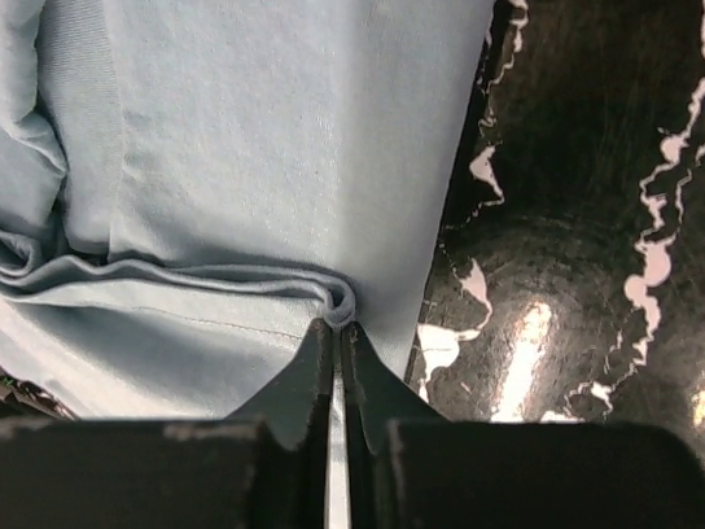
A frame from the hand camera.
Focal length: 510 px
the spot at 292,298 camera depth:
5.9 inches
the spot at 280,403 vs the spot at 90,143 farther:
The spot at 90,143
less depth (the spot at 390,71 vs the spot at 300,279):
The spot at 390,71
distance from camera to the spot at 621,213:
4.1 inches
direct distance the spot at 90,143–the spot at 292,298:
3.1 inches
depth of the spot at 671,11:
3.2 inches
